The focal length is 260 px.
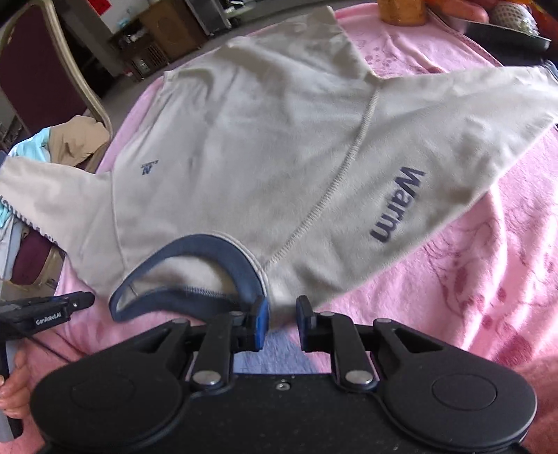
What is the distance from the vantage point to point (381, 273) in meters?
0.159

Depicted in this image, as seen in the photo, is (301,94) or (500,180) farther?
(301,94)

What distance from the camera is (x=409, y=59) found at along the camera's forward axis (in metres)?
0.241

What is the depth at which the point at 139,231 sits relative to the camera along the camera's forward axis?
24.7cm

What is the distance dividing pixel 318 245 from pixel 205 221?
0.340 feet

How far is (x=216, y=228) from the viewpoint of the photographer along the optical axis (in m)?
0.212

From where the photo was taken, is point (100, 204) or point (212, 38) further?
point (212, 38)

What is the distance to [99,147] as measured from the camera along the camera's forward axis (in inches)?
16.43

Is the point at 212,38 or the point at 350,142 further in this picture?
the point at 212,38

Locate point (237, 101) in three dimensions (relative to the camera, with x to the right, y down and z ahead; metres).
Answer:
(-0.060, -0.177, 0.290)

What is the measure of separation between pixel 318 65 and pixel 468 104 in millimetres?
189

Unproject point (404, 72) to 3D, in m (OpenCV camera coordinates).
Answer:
(0.140, -0.199, 0.233)

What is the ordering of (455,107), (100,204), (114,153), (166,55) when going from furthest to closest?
(166,55)
(114,153)
(100,204)
(455,107)

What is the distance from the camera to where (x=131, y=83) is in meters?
2.027

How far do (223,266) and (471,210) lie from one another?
19.0 centimetres

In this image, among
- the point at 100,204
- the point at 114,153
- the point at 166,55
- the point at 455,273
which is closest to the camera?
the point at 455,273

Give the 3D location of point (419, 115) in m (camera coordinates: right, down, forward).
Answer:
(0.121, -0.113, 0.190)

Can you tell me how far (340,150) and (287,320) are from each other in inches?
5.48

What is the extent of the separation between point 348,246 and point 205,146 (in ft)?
0.649

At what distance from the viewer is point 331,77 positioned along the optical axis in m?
0.253

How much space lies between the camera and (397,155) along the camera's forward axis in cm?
18.2

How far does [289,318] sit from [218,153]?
18.2cm

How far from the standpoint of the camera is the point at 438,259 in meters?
0.149
